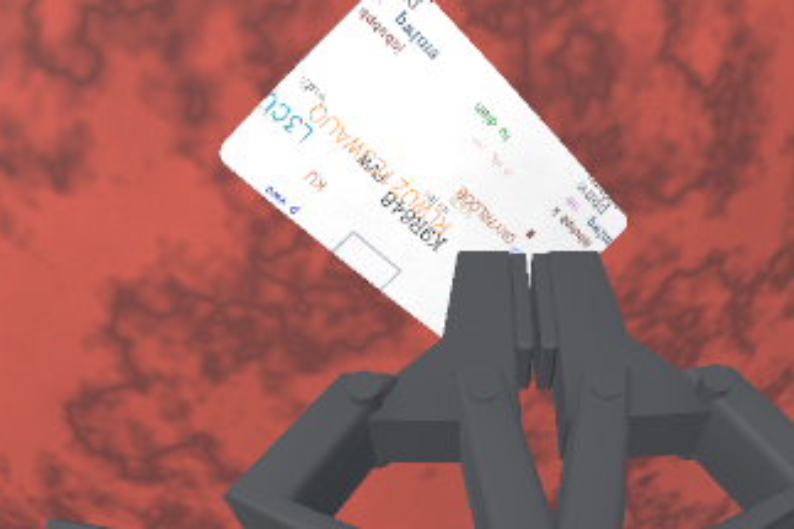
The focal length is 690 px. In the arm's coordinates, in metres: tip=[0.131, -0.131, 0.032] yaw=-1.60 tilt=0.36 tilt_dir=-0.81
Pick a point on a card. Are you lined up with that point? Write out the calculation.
Card: pixel (414, 153)
Where the gripper would land: (456, 170)
Offset right in the picture ~ -0.010 m
Offset up in the picture ~ 0.005 m
Picture right, in the arm's axes = (cos(yaw), sin(yaw)) = (cos(-1.60), sin(-1.60)) = (-0.029, -1.000)
Picture up, in the arm's axes = (-sin(yaw), cos(yaw)) = (1.000, -0.029)
Move = offset right * picture right + offset up * picture up = -0.010 * (-0.029, -1.000) + 0.005 * (1.000, -0.029) = (0.005, 0.010) m
Goal = tip + move = (0.131, -0.131) + (0.005, 0.010) = (0.136, -0.121) m
Distance to move = sqrt(0.005**2 + 0.010**2) = 0.011 m
Lined up (within 0.02 m)? 0.011 < 0.02, so yes
